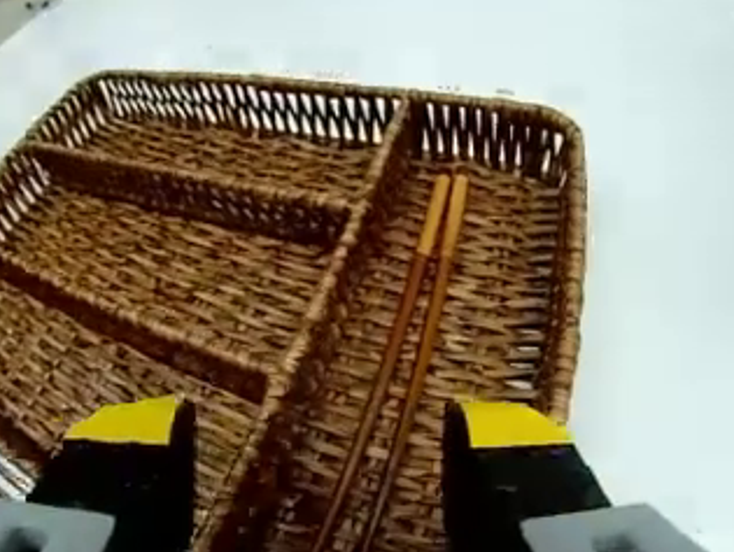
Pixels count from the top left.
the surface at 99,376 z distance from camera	224 mm.
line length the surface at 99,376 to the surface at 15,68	494 mm.
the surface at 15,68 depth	463 mm.
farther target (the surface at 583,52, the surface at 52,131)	The surface at 583,52.
